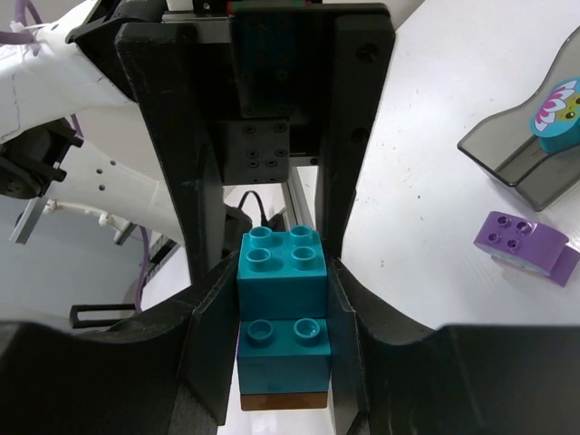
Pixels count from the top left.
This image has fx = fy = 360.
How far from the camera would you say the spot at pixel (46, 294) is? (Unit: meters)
approximately 2.27 m

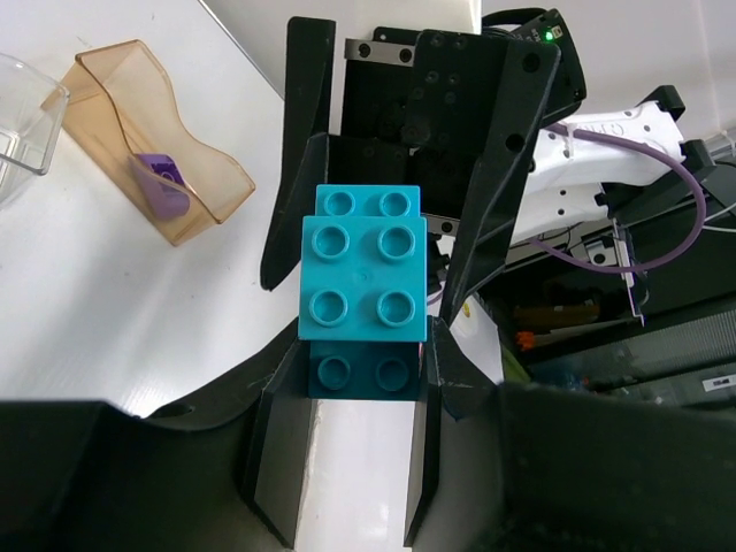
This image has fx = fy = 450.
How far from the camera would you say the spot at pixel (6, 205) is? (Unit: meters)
approximately 0.31 m

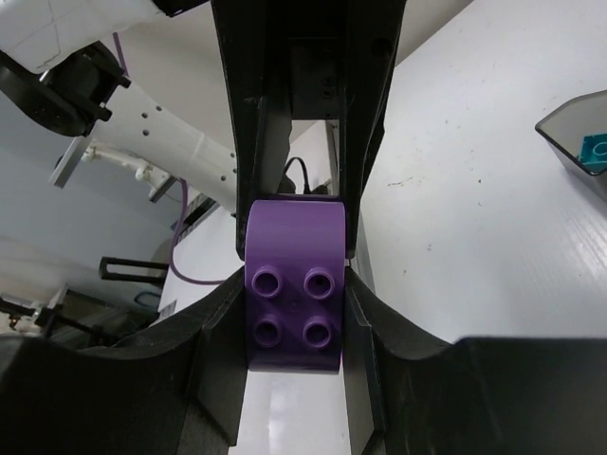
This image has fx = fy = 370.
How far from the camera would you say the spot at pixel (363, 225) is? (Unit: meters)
approximately 0.54 m

